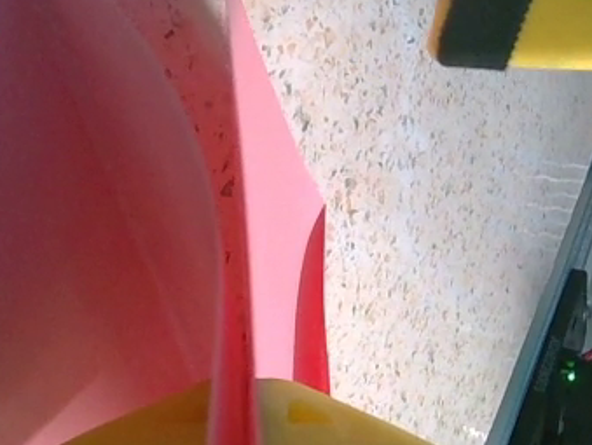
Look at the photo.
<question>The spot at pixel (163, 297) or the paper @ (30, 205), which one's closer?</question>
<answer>The paper @ (30, 205).</answer>
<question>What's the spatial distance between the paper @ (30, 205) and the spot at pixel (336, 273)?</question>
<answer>Around 10.3 centimetres.</answer>
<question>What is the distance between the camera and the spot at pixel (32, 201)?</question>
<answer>Around 9.3 centimetres.</answer>
